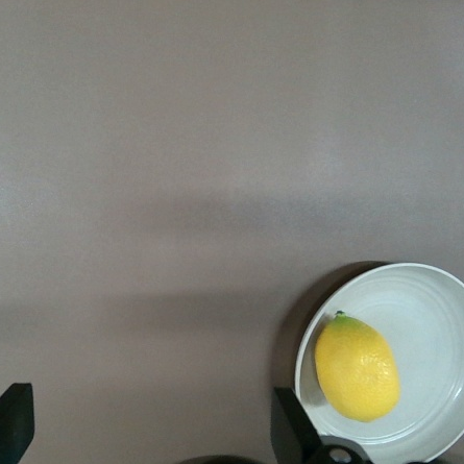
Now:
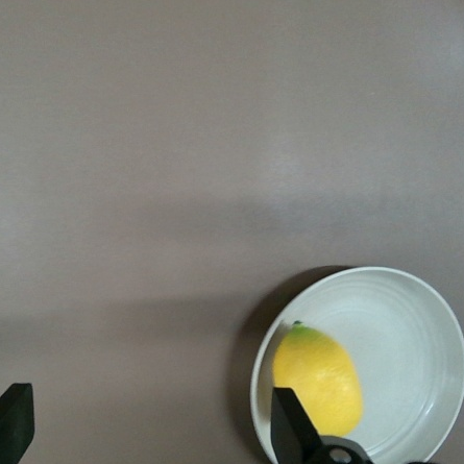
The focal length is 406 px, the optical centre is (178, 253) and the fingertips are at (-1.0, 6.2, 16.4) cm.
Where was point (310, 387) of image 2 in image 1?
[353, 371]
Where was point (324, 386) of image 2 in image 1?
[367, 370]
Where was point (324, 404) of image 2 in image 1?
[366, 386]
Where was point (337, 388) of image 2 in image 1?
[378, 372]
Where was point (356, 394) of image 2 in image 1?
[395, 379]
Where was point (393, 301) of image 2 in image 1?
[426, 296]
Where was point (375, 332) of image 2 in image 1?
[409, 323]
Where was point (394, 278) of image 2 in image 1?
[429, 275]
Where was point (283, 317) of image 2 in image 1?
[326, 307]
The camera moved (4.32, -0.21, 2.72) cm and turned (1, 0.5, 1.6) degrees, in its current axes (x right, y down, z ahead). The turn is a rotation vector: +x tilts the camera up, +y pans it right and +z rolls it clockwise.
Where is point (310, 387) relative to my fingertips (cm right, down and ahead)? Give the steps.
Match in image 1: (353, 371)
Lens distortion: small
Without the rotation = (353, 371) rotated by (-1, -0.5, -1.6) degrees = (353, 373)
Disparity in x = 353 - 310 = 43 px
Pixels from centre = 353 - 178 = 175 px
Depth = (focal length * move right - pixels from centre * move ahead) / disparity = (406 * 4.32 - 175 * 2.72) / 43 = (1753.92 - 476) / 43 = 1277.92 / 43 = 29.7 cm
Right of the camera = (x - centre x) * depth / focal length = (310 - 178) * 29.7 / 406 = 9.7 cm
Down from the camera = (y - centre y) * depth / focal length = (387 - 253) * 29.7 / 406 = 9.8 cm
Offset = (right, down, depth) - fingertips = (9.7, 9.8, 29.7) - (-1.0, 6.2, 16.4) = (10.7, 3.6, 13.3) cm
Is that point where the fingertips would close? no
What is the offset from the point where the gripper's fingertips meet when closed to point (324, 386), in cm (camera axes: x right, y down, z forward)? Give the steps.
Match in image 1: (367, 370)
Lens distortion: small
Without the rotation = (367, 370) rotated by (-1, -0.5, -1.6) degrees = (367, 372)
Disparity in x = 367 - 324 = 43 px
Pixels from centre = 367 - 178 = 189 px
Depth = (focal length * move right - pixels from centre * move ahead) / disparity = (406 * 4.32 - 189 * 2.72) / 43 = (1753.92 - 514.08) / 43 = 1239.84 / 43 = 28.8 cm
Right of the camera: about 10.5 cm
Down from the camera: about 9.5 cm
Offset = (right, down, depth) - fingertips = (10.5, 9.5, 28.8) - (-1.0, 6.2, 16.4) = (11.5, 3.3, 12.4) cm
Is that point where the fingertips would close? no
